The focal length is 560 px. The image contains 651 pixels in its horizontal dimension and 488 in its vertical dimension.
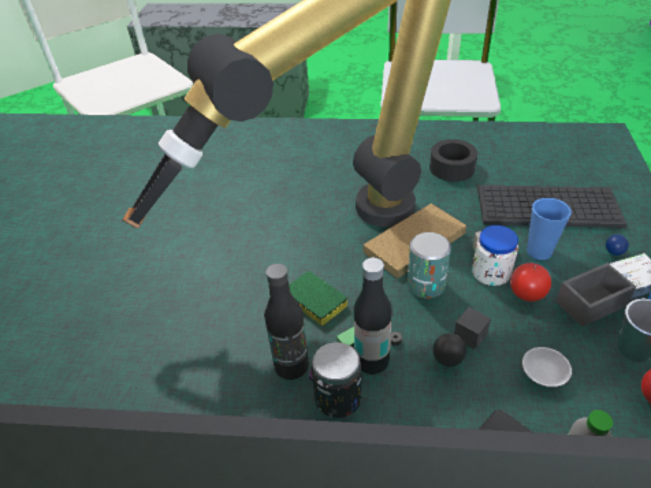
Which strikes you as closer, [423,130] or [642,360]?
[642,360]

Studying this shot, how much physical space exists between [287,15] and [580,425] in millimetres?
744

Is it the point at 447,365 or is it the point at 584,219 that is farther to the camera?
the point at 584,219

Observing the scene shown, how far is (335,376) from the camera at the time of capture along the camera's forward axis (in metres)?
0.820

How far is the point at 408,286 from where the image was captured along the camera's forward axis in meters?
1.081

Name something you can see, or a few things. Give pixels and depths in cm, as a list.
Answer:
- sponge [317, 297]: 105.2 cm
- jar [337, 379]: 81.7 cm

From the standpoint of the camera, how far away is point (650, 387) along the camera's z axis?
84.6 centimetres

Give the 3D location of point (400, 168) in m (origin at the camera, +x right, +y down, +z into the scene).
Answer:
(0.151, -0.152, 1.140)

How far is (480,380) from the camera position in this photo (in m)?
0.924

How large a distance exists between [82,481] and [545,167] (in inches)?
46.61

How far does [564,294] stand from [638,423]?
25.4cm

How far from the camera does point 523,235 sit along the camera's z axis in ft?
3.886

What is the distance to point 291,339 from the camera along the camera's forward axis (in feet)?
2.877

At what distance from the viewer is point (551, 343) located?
972 millimetres

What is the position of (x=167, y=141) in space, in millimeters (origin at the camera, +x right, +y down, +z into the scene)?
(-250, -162, 910)

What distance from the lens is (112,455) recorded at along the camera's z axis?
1.861 feet

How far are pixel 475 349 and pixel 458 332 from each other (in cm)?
4.0
